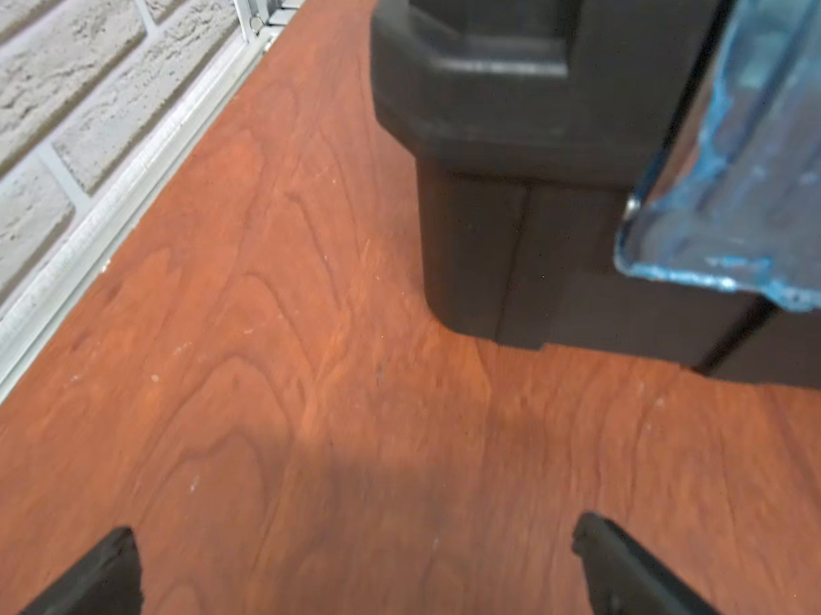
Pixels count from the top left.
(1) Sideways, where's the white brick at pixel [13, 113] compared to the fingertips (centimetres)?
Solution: left by 19.7 cm
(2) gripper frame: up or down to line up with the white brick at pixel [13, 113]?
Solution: up
